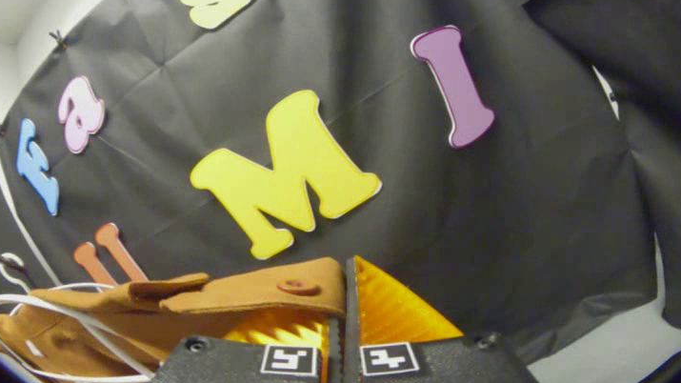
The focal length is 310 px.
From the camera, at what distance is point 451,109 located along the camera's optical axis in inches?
23.01

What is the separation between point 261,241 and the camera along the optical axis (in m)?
0.66

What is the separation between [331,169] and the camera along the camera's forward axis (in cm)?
61.8

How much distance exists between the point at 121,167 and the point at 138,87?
235 millimetres

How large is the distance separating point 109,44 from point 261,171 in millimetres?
627

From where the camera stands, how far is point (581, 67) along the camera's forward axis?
49.0cm

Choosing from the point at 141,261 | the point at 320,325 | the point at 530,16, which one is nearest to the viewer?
the point at 320,325

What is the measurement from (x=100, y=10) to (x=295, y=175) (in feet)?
2.77

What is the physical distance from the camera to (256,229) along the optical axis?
0.65m

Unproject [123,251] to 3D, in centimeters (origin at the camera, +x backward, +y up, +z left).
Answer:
(-67.7, -21.8, 59.2)

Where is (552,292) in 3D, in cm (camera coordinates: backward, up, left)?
(-74.9, -40.3, -66.0)

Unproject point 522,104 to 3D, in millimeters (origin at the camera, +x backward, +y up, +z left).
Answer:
(-574, 205, -415)

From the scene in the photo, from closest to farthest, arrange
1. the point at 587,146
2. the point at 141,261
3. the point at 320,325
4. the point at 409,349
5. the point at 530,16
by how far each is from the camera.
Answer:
1. the point at 409,349
2. the point at 320,325
3. the point at 530,16
4. the point at 587,146
5. the point at 141,261

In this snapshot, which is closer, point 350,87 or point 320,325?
point 320,325

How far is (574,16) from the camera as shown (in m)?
0.38

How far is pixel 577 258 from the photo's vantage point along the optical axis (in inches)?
27.35

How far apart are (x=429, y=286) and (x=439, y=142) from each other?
39.4cm

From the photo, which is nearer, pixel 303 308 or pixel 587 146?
pixel 303 308

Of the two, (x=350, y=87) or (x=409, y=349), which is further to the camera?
(x=350, y=87)

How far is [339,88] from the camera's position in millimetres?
584

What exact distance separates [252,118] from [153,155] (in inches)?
11.03

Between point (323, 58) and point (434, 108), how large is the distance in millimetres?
261

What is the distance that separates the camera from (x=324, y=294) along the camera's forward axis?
0.354 feet
